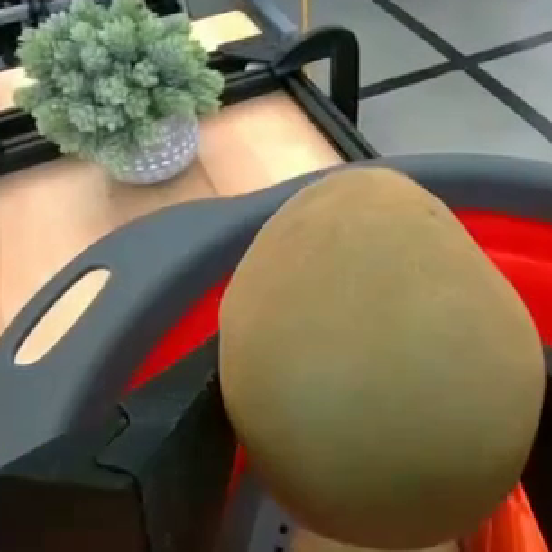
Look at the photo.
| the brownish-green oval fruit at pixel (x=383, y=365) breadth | 43 mm |
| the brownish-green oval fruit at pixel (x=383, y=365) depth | 72 mm |
